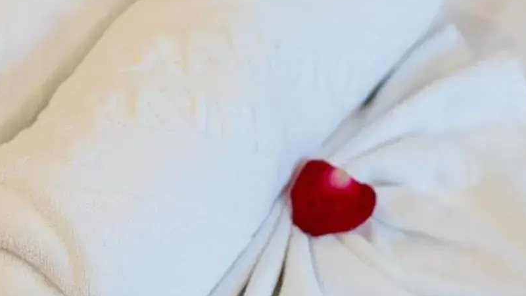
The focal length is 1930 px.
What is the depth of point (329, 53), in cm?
103.1
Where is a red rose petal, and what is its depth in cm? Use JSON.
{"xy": [331, 200], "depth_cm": 100.6}
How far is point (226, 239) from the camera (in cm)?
97.0
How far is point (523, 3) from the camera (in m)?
1.173
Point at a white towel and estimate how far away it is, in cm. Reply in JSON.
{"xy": [171, 138], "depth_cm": 96.1}
